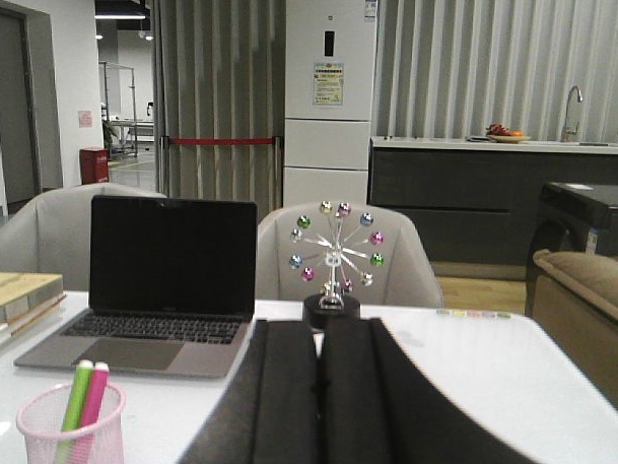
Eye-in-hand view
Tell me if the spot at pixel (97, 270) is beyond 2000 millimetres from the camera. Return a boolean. false
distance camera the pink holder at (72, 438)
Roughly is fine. 425 millimetres
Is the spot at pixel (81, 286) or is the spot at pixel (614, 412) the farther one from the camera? the spot at pixel (81, 286)
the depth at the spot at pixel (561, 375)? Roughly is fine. 736 millimetres
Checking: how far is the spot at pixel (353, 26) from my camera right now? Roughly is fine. 3172 millimetres
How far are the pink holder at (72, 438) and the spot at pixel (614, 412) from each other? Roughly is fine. 631 millimetres
